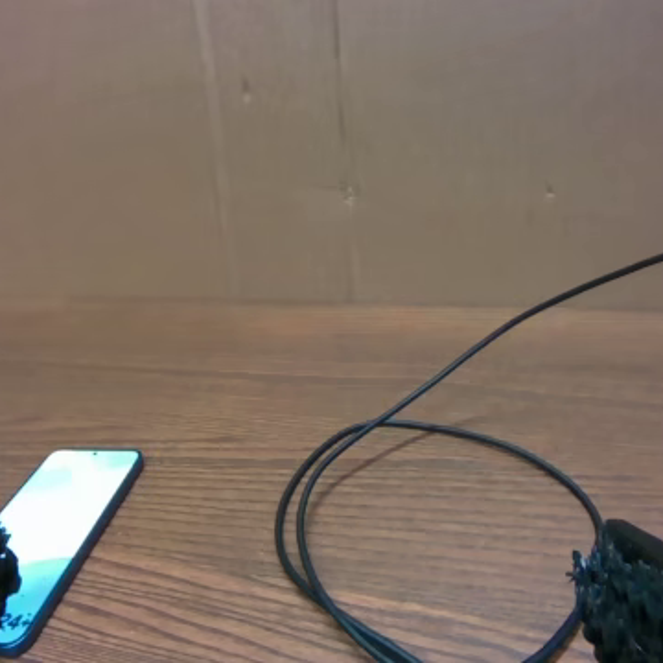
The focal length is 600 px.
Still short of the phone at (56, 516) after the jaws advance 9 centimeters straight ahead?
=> yes
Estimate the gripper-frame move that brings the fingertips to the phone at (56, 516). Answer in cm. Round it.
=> Go 16 centimeters to the left, 19 centimeters down and 22 centimeters forward.
